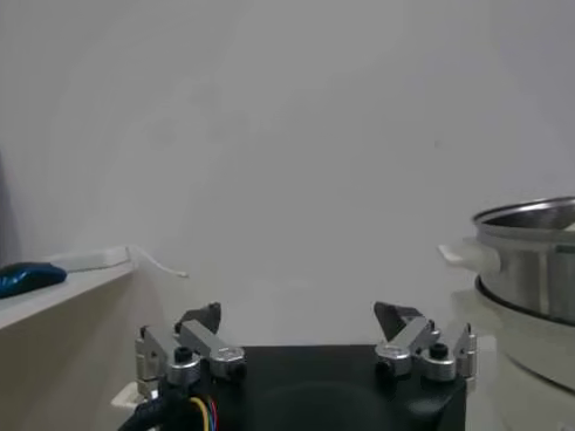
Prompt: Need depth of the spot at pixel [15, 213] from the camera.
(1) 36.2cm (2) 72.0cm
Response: 2

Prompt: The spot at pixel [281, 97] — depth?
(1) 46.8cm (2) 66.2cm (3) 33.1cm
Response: 2

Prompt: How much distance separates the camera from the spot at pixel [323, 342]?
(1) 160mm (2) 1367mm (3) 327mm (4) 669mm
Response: 4

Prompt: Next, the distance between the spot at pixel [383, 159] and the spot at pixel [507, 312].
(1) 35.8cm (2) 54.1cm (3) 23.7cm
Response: 1

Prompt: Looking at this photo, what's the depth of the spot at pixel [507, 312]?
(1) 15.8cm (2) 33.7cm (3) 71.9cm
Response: 2

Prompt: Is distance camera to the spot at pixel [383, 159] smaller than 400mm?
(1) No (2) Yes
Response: 1

